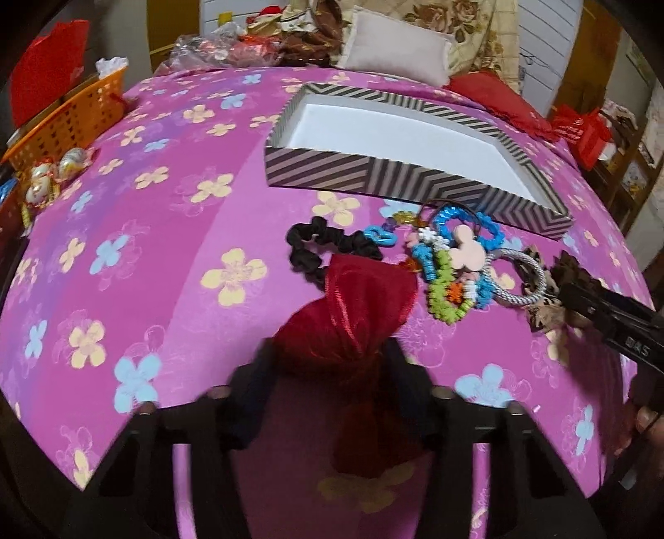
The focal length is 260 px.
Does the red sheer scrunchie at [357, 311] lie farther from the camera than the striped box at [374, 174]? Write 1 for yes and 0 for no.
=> 0
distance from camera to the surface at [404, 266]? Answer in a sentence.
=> The distance between the camera and the surface at [404, 266] comes out to 158mm.
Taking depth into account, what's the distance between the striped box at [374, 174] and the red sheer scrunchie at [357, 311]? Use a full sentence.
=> Measured point to point, the striped box at [374, 174] and the red sheer scrunchie at [357, 311] are 116mm apart.
